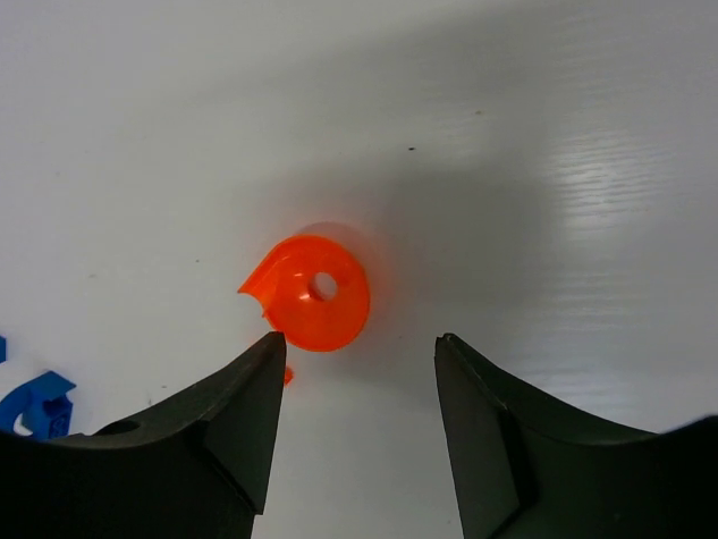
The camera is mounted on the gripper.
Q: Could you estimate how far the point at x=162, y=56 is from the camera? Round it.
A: About 7 in.
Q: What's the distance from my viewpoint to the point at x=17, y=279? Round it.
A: About 10 in.
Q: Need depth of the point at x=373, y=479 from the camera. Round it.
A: About 8 in.
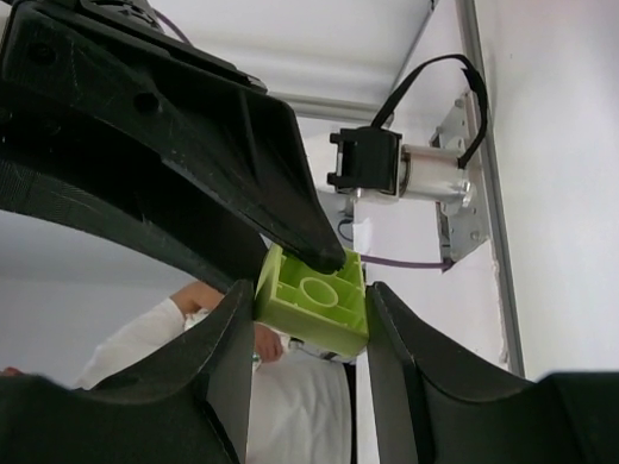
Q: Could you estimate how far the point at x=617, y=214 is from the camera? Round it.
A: About 13 in.
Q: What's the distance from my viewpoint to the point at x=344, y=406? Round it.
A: About 43 in.
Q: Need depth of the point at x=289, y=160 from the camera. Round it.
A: About 7 in.
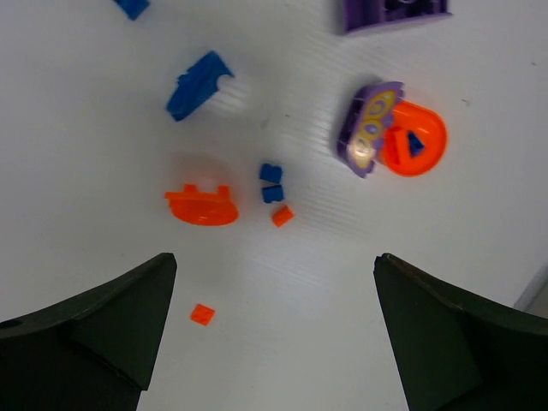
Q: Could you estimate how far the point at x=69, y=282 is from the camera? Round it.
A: About 11 in.
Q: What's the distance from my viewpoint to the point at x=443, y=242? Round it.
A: About 11 in.
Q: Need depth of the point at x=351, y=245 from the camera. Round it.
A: About 11 in.
